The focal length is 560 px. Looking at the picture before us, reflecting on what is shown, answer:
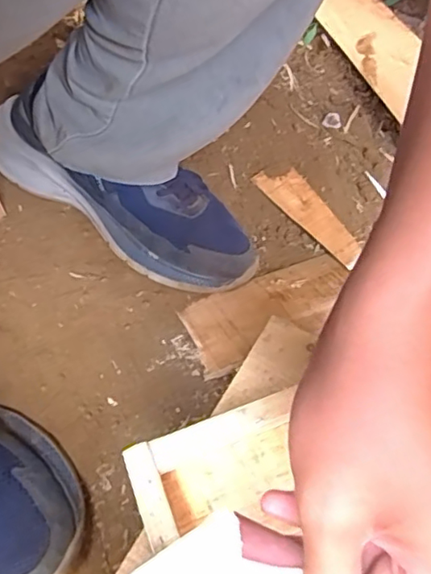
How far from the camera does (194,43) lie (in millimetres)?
332

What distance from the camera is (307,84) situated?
0.709 meters

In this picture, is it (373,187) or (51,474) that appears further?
(373,187)

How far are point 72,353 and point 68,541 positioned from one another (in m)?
0.137

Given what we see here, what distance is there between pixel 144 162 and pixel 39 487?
241 millimetres

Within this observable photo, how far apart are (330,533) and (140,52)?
29.3cm

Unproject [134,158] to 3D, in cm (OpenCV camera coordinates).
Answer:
(-6.4, -10.4, 43.7)

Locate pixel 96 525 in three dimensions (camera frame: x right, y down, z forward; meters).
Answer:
(-0.084, 0.165, 0.417)

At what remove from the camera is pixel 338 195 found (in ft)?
1.913

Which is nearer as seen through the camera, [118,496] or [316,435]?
[316,435]

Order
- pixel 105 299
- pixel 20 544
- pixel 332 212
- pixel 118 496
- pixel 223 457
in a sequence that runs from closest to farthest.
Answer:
pixel 223 457, pixel 20 544, pixel 118 496, pixel 105 299, pixel 332 212

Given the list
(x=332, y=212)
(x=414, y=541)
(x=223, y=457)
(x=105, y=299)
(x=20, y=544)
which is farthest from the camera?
(x=332, y=212)

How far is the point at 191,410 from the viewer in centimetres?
45.6

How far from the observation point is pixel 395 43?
663 mm

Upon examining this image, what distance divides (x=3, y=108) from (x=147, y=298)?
0.233 metres

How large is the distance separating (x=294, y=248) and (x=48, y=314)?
0.838ft

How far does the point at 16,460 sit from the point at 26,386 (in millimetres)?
69

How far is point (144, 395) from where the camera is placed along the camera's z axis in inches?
17.94

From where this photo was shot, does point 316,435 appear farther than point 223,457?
No

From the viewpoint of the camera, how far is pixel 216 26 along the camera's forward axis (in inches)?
12.23

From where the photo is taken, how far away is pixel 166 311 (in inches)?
19.87

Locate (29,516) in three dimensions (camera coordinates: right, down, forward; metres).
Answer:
(-0.119, 0.144, 0.378)

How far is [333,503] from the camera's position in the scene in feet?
0.666
